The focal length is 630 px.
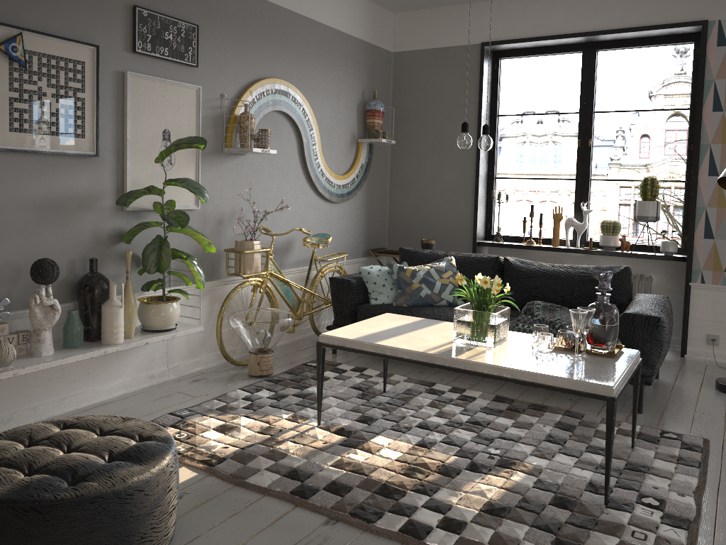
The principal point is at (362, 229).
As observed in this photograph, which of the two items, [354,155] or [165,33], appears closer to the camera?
[165,33]

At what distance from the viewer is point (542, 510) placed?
2.47 meters

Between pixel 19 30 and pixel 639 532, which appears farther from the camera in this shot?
pixel 19 30

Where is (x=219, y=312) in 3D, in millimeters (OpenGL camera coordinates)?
(-946, -547, -4135)

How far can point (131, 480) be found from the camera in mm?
1961

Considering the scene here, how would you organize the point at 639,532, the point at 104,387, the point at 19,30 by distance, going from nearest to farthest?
1. the point at 639,532
2. the point at 19,30
3. the point at 104,387

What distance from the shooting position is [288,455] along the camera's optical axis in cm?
290

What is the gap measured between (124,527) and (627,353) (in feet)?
7.59

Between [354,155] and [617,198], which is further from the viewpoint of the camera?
[617,198]

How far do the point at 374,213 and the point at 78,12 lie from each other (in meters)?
3.40

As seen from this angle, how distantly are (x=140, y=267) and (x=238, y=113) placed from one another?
1293mm

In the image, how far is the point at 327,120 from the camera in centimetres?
539

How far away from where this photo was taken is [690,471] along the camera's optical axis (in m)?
2.86

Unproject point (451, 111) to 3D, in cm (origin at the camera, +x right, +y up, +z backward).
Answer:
(84, 112, -597)

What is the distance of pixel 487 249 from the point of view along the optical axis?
20.0 feet

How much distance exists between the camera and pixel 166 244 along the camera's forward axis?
358 cm

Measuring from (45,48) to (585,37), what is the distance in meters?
4.13

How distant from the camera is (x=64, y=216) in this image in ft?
11.0

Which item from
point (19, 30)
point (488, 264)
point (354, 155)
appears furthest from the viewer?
point (354, 155)

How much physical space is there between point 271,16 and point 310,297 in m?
2.16

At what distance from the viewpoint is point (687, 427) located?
3.46m

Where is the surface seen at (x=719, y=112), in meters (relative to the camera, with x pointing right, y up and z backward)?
(2.73, 0.90, -4.81)

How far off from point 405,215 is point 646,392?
2.88m
